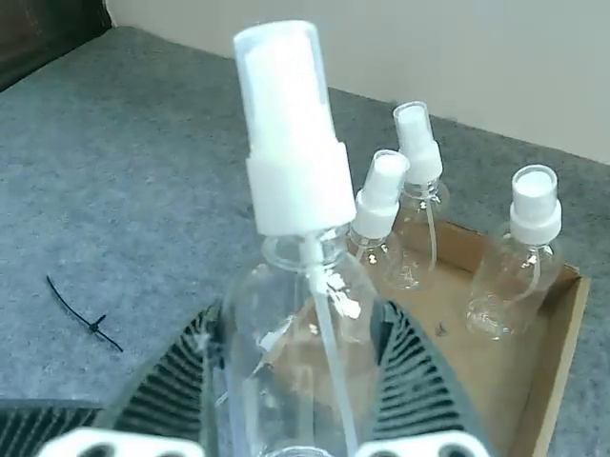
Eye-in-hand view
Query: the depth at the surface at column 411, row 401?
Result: Along the camera's viewing axis, the surface at column 411, row 401 is 8.5 cm out.
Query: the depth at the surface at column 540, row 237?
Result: Along the camera's viewing axis, the surface at column 540, row 237 is 20.8 cm out.
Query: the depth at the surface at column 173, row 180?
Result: Along the camera's viewing axis, the surface at column 173, row 180 is 42.0 cm out.
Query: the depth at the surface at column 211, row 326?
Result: Along the camera's viewing axis, the surface at column 211, row 326 is 10.4 cm out.
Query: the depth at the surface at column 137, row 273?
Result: Along the camera's viewing axis, the surface at column 137, row 273 is 35.2 cm out.
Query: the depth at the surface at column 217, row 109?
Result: Along the camera's viewing axis, the surface at column 217, row 109 is 48.9 cm out.
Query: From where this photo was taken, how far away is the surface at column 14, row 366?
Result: The surface at column 14, row 366 sits 30.9 cm from the camera.
